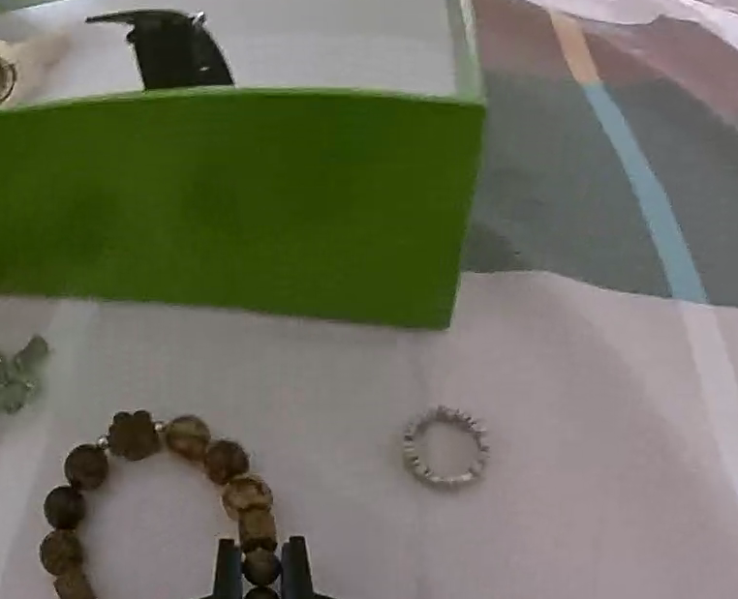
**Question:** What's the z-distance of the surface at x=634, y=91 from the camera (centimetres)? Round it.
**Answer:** It's 29 centimetres away.

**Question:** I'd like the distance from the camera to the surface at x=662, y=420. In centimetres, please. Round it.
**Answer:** Approximately 16 centimetres.

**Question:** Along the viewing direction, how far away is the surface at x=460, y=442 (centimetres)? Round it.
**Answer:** The camera is 15 centimetres from the surface at x=460, y=442.

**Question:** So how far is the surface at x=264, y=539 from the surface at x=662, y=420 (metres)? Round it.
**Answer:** Close to 0.12 metres.

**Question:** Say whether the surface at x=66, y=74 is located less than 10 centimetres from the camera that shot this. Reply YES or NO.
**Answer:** NO

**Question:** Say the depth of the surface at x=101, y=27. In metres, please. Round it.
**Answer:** About 0.30 metres from the camera.

